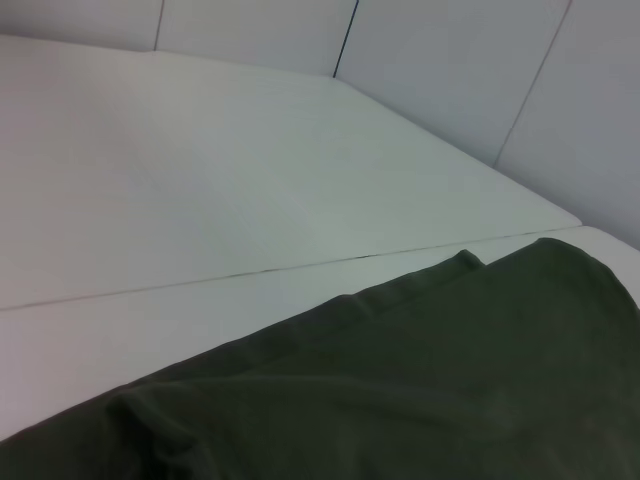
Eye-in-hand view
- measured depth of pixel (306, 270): 50.5 centimetres
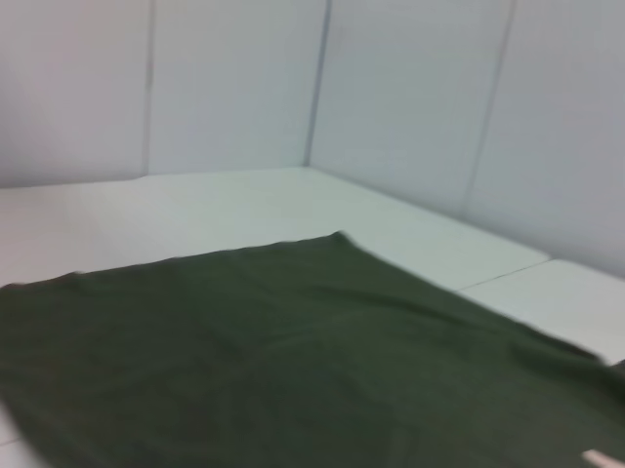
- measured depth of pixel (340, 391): 49.4 centimetres
